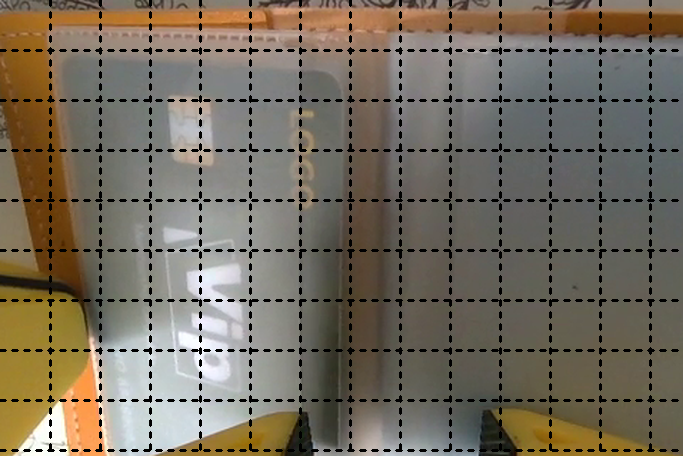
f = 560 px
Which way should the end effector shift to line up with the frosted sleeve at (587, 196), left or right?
Right for the frosted sleeve at (587, 196).
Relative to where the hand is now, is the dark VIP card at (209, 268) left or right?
Left for the dark VIP card at (209, 268).
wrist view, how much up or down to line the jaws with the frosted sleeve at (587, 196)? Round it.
Move 4 cm up.
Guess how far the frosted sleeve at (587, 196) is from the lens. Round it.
Somewhere near 8 cm.
